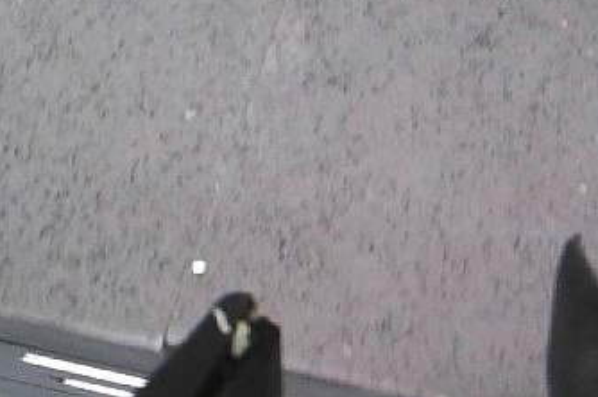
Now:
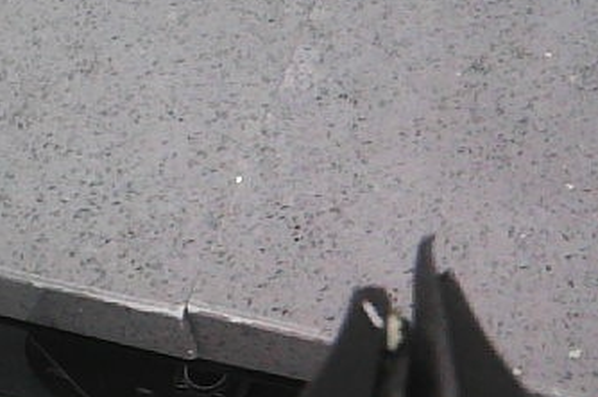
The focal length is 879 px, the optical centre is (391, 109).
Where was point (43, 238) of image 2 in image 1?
[9, 260]
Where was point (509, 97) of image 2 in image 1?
[518, 78]
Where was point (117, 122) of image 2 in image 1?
[81, 119]
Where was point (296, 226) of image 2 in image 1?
[281, 241]
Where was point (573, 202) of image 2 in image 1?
[586, 207]
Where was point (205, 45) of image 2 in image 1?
[176, 19]
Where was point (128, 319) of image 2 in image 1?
[104, 350]
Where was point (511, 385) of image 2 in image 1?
on the gripper
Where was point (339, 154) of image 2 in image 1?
[327, 153]
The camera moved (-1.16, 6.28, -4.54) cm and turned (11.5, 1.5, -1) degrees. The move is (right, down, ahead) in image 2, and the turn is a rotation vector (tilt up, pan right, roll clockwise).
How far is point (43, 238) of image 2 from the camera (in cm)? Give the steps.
Same point in image 1: (9, 260)
Lens distortion: small
With the camera's turn undone = (9, 260) rotated by (-11.5, -1.5, 1) degrees = (-46, 446)
Shift in y = 446 - 238 = 208 px
Pixels from centre = 446 - 109 = 337 px
Depth = (focal length * move down - pixels from centre * move ahead) / shift = (879 * 6.28 - 337 * (-4.54)) / 208 = (5520.12 - (-1529.98)) / 208 = 7050.1 / 208 = 33.9 cm
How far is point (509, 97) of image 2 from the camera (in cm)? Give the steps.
Same point in image 1: (518, 78)
Lens distortion: small
With the camera's turn undone = (518, 78) rotated by (-11.5, -1.5, 1) degrees = (495, 258)
Shift in y = 258 - 97 = 161 px
Pixels from centre = 258 - 109 = 149 px
Depth = (focal length * move down - pixels from centre * move ahead) / shift = (879 * 6.28 - 149 * (-4.54)) / 161 = (5520.12 - (-676.46)) / 161 = 6196.58 / 161 = 38.5 cm
